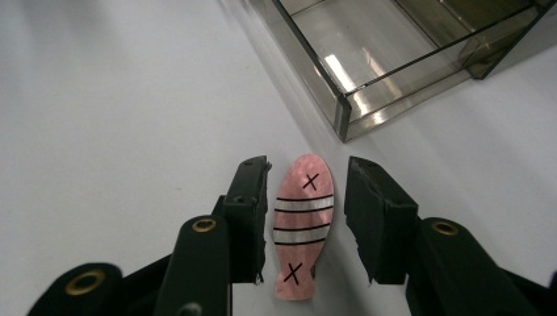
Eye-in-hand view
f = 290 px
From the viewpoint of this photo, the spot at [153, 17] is 16.7cm away.
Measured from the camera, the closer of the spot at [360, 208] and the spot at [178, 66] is the spot at [360, 208].
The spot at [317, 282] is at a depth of 10.7cm.
